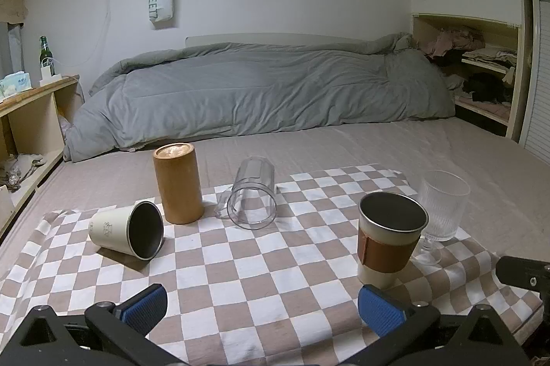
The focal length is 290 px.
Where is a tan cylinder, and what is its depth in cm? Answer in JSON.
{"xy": [173, 161], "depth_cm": 41.6}
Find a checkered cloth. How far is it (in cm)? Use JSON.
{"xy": [270, 295], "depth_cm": 34.3}
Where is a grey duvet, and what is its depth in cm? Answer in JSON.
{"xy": [219, 89], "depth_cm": 105.0}
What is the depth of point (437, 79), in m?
1.276
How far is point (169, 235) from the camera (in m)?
0.448
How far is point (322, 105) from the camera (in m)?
1.155
